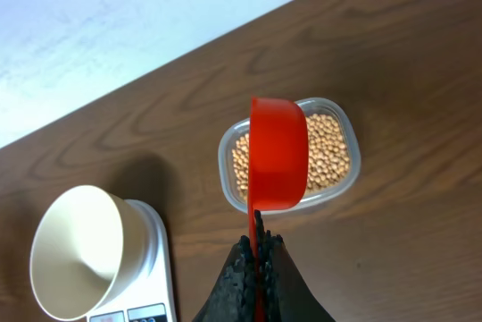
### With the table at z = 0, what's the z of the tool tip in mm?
approximately 287 mm

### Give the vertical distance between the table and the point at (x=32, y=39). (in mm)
approximately 164 mm

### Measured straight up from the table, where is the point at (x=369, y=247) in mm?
approximately 0 mm

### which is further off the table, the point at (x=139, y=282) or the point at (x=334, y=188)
the point at (x=334, y=188)

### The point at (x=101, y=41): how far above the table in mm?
approximately 106 mm

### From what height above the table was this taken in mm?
approximately 380 mm

